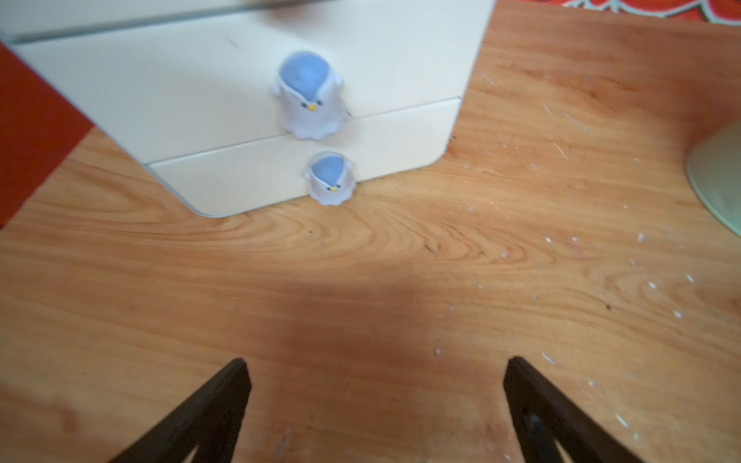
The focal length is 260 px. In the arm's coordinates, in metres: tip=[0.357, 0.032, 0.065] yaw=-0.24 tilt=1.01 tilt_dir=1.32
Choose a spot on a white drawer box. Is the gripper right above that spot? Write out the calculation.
White drawer box: pixel (361, 60)
Spot straight below the gripper: (373, 376)
Error right in the image: about -0.006 m
Error up in the image: about 0.110 m
Image right, in the arm's axes = (cos(yaw), sin(yaw)) = (cos(-0.24), sin(-0.24)) = (0.971, -0.238)
Image up, in the arm's axes = (-sin(yaw), cos(yaw)) = (0.238, 0.971)
Move = error right * image right + error up * image up = -0.006 * (0.971, -0.238) + 0.110 * (0.238, 0.971) = (0.020, 0.108) m
Goal = tip + move = (0.357, 0.032) + (0.020, 0.108) = (0.377, 0.140) m
Length of the move = sqrt(0.020^2 + 0.108^2) = 0.110 m
Lined up (within 0.02 m)? 0.110 >= 0.02, so no
